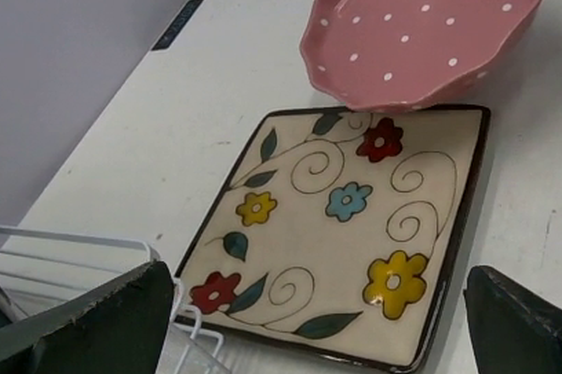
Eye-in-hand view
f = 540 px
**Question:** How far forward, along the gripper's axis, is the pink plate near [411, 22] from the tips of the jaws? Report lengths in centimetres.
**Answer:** 30.3

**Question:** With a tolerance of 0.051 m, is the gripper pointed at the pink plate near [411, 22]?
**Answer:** No

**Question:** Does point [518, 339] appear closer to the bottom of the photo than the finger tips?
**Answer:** Yes

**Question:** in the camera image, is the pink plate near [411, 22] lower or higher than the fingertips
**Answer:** Higher

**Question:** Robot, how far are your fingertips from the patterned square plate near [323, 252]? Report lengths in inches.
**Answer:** 9.5

